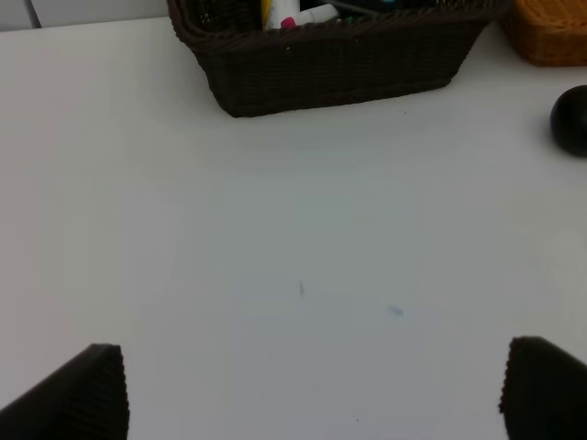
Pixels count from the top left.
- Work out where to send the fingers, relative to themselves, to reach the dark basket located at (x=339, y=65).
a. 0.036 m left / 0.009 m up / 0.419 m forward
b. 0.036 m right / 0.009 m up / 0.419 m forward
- b
